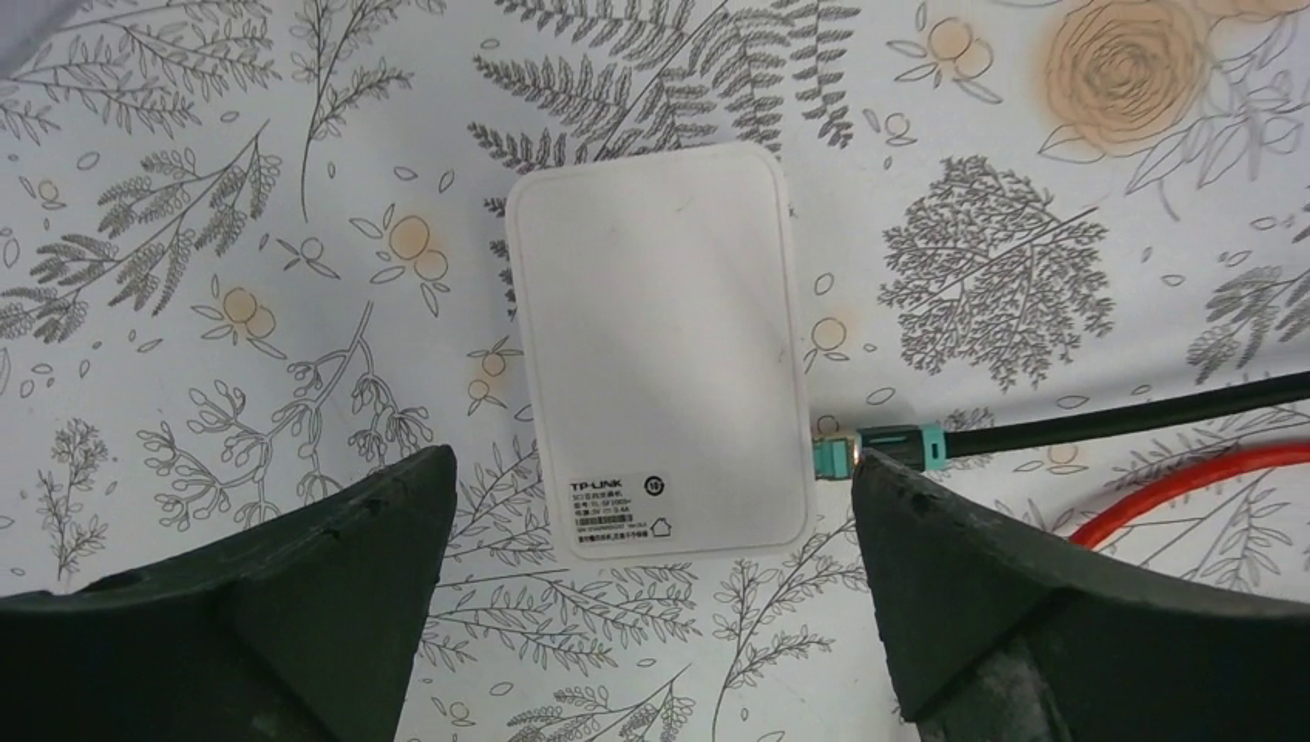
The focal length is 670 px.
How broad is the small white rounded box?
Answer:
69 mm
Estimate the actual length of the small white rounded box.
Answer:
101 mm
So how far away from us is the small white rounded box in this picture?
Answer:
166 mm
